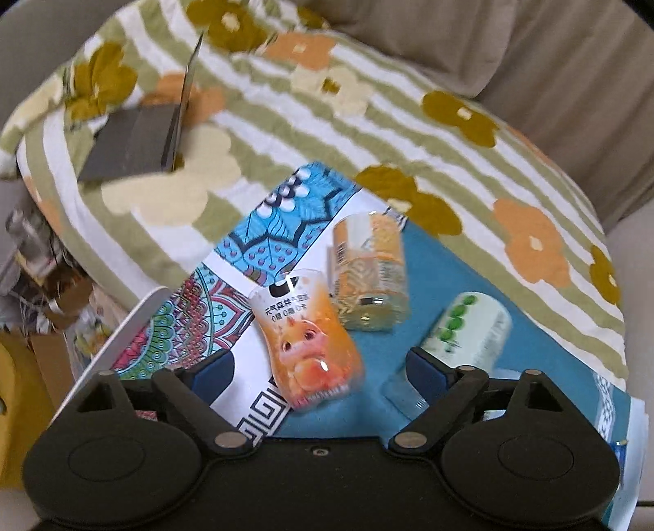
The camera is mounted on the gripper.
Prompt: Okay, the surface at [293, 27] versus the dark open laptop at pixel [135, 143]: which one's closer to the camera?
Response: dark open laptop at pixel [135, 143]

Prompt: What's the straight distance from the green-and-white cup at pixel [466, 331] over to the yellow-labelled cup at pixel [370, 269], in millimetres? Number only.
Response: 88

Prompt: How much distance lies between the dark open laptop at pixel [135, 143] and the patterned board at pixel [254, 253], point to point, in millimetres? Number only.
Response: 498

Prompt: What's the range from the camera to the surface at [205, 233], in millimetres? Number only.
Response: 477

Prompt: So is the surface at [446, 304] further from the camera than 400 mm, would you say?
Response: No.

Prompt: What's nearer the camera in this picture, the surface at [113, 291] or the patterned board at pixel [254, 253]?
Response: patterned board at pixel [254, 253]

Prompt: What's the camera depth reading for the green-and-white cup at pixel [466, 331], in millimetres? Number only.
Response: 209

